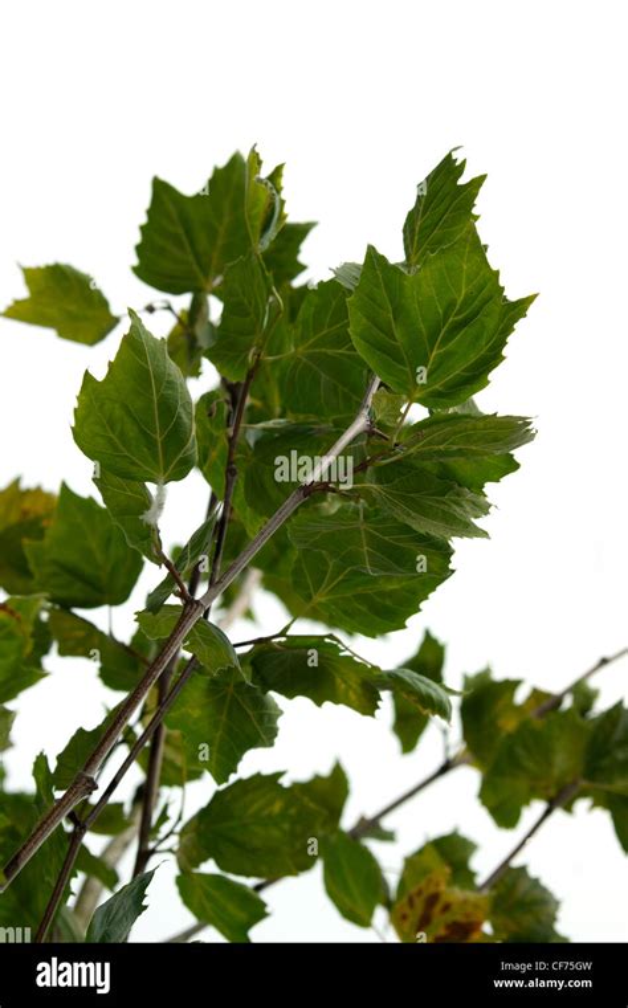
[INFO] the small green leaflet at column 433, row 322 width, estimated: 4.2 inches.
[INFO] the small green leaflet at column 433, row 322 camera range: 37.4 inches.
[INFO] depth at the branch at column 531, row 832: 56.4 inches.
